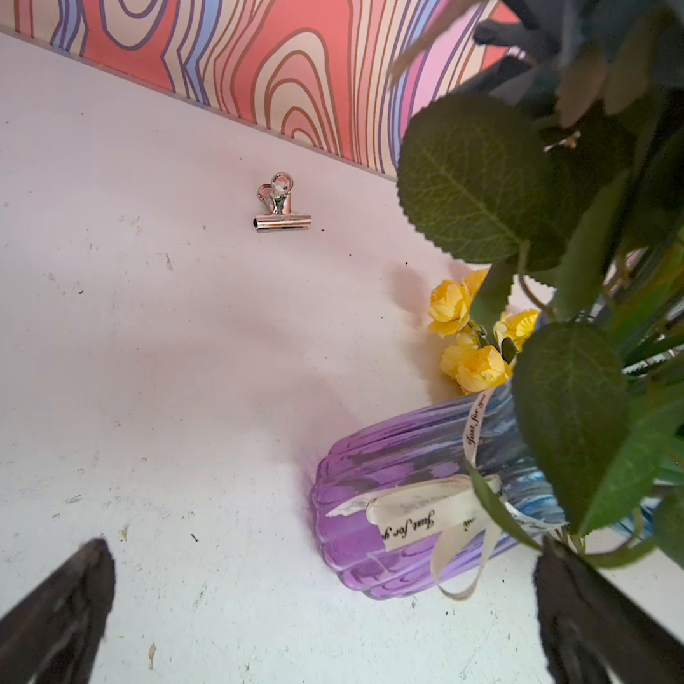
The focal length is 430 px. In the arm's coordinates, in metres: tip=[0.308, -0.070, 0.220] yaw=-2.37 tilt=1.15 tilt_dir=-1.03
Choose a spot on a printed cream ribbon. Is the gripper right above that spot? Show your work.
Printed cream ribbon: pixel (412, 512)
Spot straight below the gripper: (154, 618)
Error right in the image ≈ 0.095 m
Error up in the image ≈ 0.037 m
Image right, in the arm's axes = (cos(yaw), sin(yaw)) = (cos(-2.37), sin(-2.37)) = (-0.717, -0.697)
Image up, in the arm's axes = (-sin(yaw), cos(yaw)) = (0.697, -0.717)
Move = error right × image right + error up × image up = 0.095 × (-0.717, -0.697) + 0.037 × (0.697, -0.717) = (-0.042, -0.093) m
Target = tip + move = (0.308, -0.070) + (-0.042, -0.093) = (0.266, -0.163) m
Distance to move = √((-0.042)² + (-0.093)²) = 0.102 m
Lined up (within 0.02 m)? 0.102 ≥ 0.02, so no
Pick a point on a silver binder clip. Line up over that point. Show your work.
Silver binder clip: pixel (276, 192)
Spot straight below the gripper: (154, 618)
Error right in the image ≈ 0.043 m
Error up in the image ≈ 0.346 m
Image right, in the arm's axes = (cos(yaw), sin(yaw)) = (cos(-2.37), sin(-2.37)) = (-0.717, -0.697)
Image up, in the arm's axes = (-sin(yaw), cos(yaw)) = (0.697, -0.717)
Move = error right × image right + error up × image up = 0.043 × (-0.717, -0.697) + 0.346 × (0.697, -0.717) = (0.210, -0.278) m
Target = tip + move = (0.308, -0.070) + (0.210, -0.278) = (0.518, -0.348) m
Distance to move = √(0.210² + (-0.278)²) = 0.348 m
Lined up already (within 0.02 m)? 0.348 ≥ 0.02, so no
